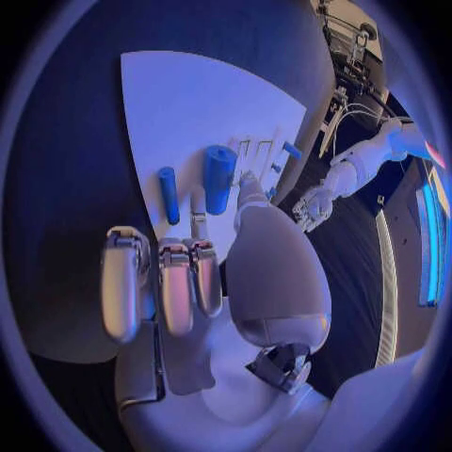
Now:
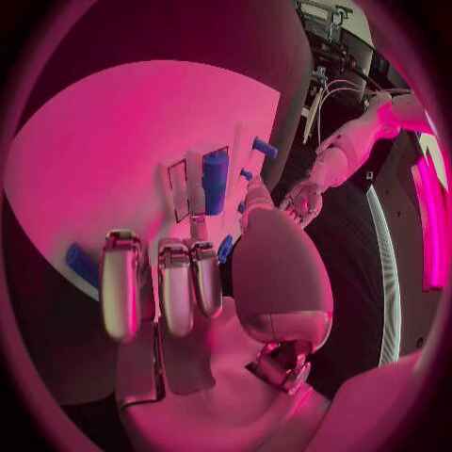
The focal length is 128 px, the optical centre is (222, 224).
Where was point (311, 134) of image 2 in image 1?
[327, 149]
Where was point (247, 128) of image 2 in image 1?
[281, 131]
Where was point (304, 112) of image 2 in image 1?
[323, 127]
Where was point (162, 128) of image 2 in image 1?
[238, 113]
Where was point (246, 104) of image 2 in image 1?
[283, 113]
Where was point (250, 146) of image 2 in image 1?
[281, 147]
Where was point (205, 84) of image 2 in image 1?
[264, 92]
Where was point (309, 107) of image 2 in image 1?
[328, 123]
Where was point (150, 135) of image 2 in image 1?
[231, 114]
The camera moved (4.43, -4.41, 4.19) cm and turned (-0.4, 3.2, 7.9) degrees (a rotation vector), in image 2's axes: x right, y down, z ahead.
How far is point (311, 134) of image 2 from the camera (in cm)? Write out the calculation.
In image 1: (327, 149)
Lens distortion: too large to triangulate
Depth by eye ≈ 131.5 cm
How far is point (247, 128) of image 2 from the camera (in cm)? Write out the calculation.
In image 1: (281, 131)
Lens distortion: too large to triangulate
Depth by eye ≈ 17.2 cm
